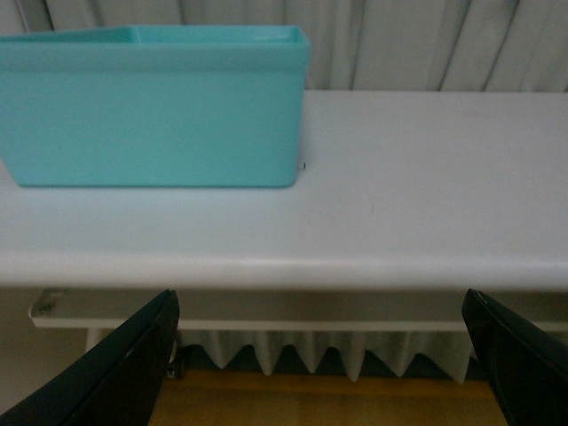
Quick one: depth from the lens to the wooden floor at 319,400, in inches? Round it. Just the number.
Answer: 34
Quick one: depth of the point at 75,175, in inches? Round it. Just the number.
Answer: 12
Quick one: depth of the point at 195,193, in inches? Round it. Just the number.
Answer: 12
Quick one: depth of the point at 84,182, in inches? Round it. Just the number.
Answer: 12
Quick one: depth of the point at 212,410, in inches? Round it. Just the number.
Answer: 34
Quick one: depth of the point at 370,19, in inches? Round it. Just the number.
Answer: 21
